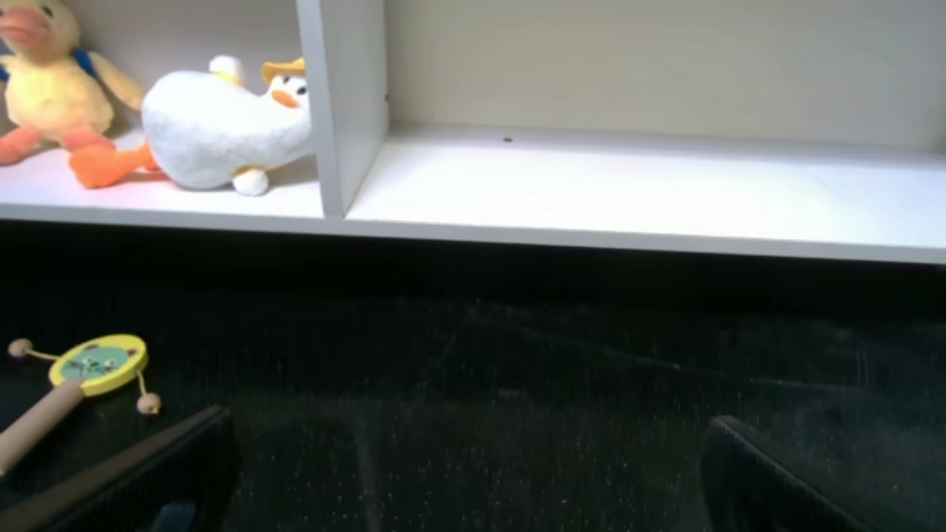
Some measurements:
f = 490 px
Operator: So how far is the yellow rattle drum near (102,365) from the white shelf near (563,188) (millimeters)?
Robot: 328 millimetres
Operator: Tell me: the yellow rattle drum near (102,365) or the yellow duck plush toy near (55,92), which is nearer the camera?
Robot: The yellow rattle drum
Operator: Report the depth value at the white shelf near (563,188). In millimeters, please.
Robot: 361 millimetres
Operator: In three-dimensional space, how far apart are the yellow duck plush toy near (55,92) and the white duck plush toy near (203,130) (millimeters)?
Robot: 158 millimetres
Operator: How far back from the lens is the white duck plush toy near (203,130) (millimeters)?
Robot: 305 millimetres
